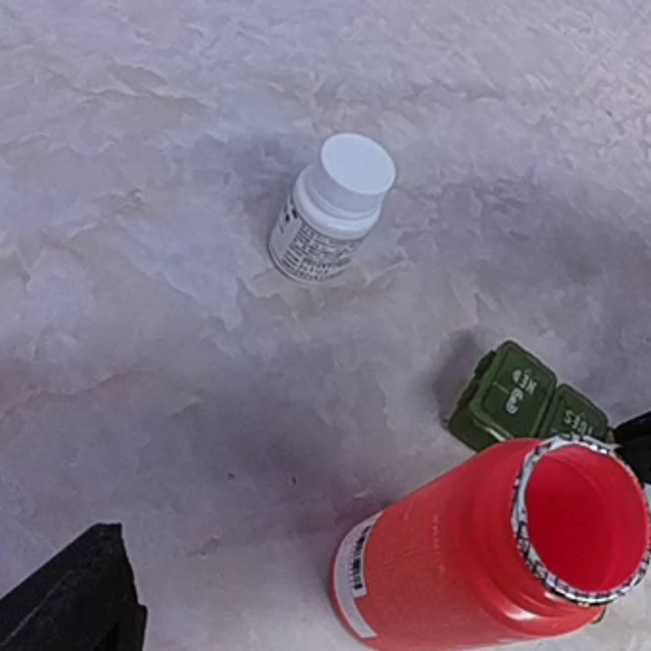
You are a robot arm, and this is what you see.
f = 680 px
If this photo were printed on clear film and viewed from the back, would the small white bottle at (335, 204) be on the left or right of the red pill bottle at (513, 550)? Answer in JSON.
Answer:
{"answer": "right"}
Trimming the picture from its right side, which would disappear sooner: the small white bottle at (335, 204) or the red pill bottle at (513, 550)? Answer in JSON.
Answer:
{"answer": "the red pill bottle"}
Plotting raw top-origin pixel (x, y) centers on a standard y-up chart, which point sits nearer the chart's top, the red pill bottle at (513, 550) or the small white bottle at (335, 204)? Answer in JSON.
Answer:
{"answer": "the red pill bottle"}
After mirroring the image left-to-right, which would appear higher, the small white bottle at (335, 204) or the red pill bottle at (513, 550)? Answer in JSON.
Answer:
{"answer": "the small white bottle"}
